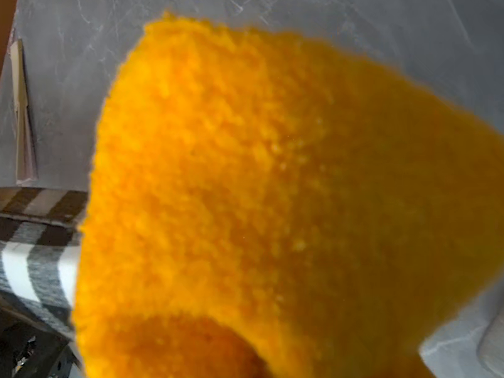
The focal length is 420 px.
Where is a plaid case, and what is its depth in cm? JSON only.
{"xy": [18, 261], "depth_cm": 14.6}
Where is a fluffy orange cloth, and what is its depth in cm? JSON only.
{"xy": [219, 353], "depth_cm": 6.8}
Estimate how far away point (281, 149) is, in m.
0.061
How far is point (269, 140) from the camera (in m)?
0.061
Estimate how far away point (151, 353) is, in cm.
6.8
